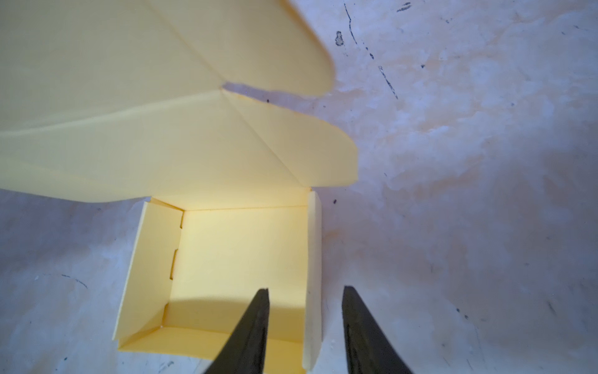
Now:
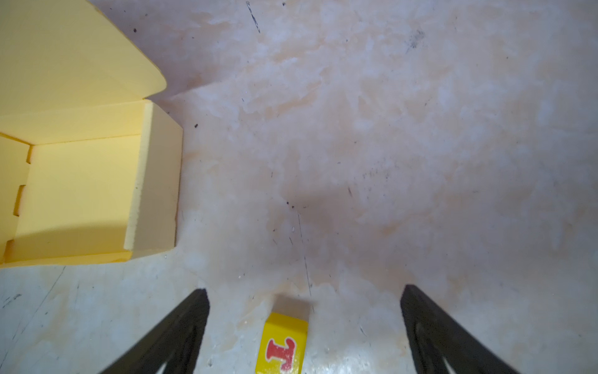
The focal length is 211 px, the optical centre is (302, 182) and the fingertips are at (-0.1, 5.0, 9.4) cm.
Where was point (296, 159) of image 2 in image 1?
[462, 253]
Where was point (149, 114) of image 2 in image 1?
[313, 204]
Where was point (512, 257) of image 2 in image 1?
out of view
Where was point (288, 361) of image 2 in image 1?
out of view
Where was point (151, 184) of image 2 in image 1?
[315, 282]
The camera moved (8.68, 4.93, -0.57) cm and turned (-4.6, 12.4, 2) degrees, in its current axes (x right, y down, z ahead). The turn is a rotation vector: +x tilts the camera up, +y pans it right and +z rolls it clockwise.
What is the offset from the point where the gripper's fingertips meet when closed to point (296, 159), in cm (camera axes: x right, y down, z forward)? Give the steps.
Same point in image 1: (462, 253)
Lens distortion: small
With the camera's turn undone = (462, 253) rotated by (4.6, -12.4, -2) degrees = (399, 223)
Shift in x = 399 - 296 = 103 px
Pixels from centre = 399 - 302 = 97 px
Depth = (focal length × move right - pixels from centre × move ahead) / shift = (211 × 8.68 - 97 × (-0.57)) / 103 = (1831.48 - (-55.29)) / 103 = 1886.77 / 103 = 18.3 cm
Right of the camera ≈ -0.6 cm
Down from the camera ≈ -1.8 cm
From the fingertips = (right, down, depth) - fingertips = (-0.6, -1.8, 18.3) - (-0.1, 5.0, 9.4) = (-0.5, -6.8, 8.9) cm
Between the fingers? no
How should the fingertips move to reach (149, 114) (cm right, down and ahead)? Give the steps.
Same point in image 1: (313, 204)
Lens distortion: small
With the camera's turn undone = (313, 204) rotated by (4.6, -12.4, -2) degrees = (268, 187)
Shift in x = 268 - 149 = 119 px
Pixels from centre = 268 - 302 = -34 px
Depth = (focal length × move right - pixels from centre × move ahead) / shift = (211 × 8.68 - (-34) × (-0.57)) / 119 = (1831.48 - 19.38) / 119 = 1812.1 / 119 = 15.2 cm
Right of the camera ≈ -11.1 cm
Down from the camera ≈ -4.6 cm
From the fingertips = (right, down, depth) - fingertips = (-11.1, -4.6, 15.2) - (-0.1, 5.0, 9.4) = (-11.0, -9.6, 5.8) cm
Between the fingers? no
